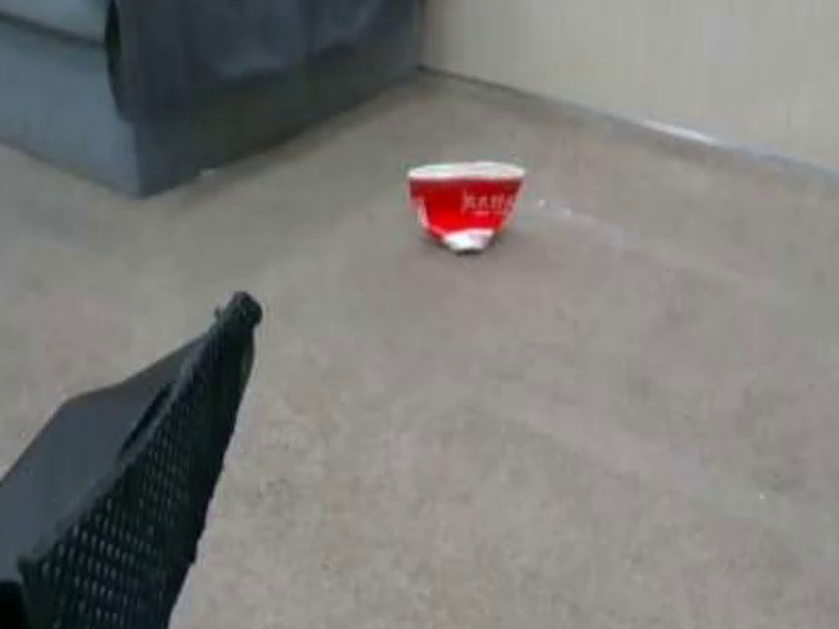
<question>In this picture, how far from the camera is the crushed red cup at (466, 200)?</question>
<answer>about 95.6 centimetres</answer>
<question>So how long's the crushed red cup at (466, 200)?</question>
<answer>about 13.6 centimetres</answer>
